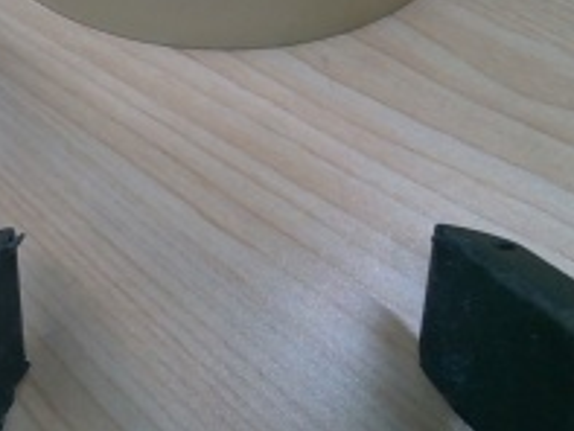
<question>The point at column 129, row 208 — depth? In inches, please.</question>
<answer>Looks like 5 in.</answer>
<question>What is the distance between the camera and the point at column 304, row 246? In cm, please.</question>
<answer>Looks like 12 cm.</answer>
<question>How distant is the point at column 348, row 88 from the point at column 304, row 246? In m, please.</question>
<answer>About 0.04 m.</answer>
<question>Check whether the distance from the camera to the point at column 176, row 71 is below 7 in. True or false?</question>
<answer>true</answer>
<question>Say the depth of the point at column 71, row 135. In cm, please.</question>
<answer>Around 12 cm.</answer>
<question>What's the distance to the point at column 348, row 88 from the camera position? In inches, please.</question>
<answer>Estimated at 6 in.</answer>
